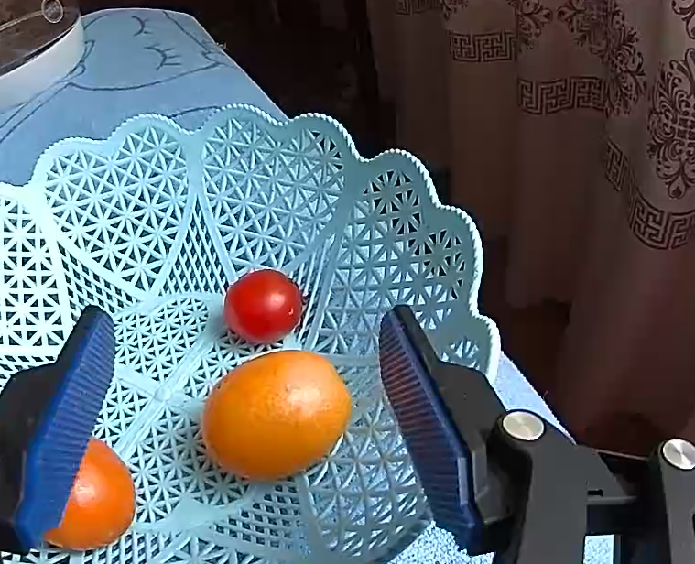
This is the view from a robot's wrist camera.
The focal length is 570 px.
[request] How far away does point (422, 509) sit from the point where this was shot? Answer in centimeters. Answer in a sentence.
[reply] In this image, the depth of point (422, 509) is roughly 11.5 cm.
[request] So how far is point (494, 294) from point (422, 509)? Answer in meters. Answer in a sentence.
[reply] Point (422, 509) lies at a distance from point (494, 294) of about 0.905 m.
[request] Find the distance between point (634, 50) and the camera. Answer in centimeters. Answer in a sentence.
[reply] The camera is separated from point (634, 50) by 47.8 cm.
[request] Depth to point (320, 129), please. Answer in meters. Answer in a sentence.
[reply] Relative to the camera, point (320, 129) sits at a depth of 0.213 m.
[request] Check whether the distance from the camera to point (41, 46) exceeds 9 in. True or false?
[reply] true
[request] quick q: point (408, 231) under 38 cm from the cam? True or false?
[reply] true
